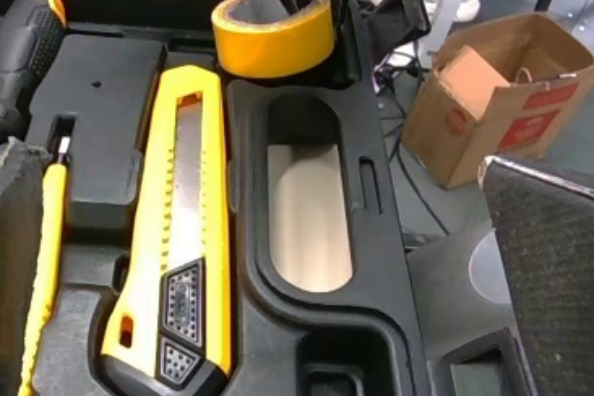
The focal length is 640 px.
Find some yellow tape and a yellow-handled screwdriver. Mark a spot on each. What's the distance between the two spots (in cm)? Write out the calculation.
Yellow tape: at (265, 43), depth ≈ 23.0 cm
Yellow-handled screwdriver: at (26, 38), depth ≈ 24.2 cm
Offset across the image ≈ 9.0 cm
Depth offset = 24.2 - 23.0 = 1.2 cm
Straight-line distance = sqrt(offset across the image^2 + depth offset^2) = sqrt(9.0^2 + 1.2^2) = 9.1 cm
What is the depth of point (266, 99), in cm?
23.1
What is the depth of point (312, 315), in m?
0.18
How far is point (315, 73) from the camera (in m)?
0.24
